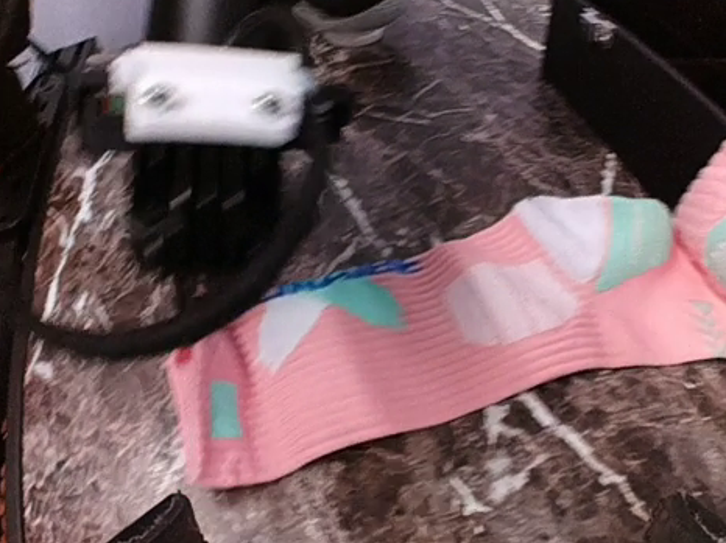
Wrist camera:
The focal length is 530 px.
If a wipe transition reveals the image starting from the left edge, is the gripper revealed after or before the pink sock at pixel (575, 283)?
before
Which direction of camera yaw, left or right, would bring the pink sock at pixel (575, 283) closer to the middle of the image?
right
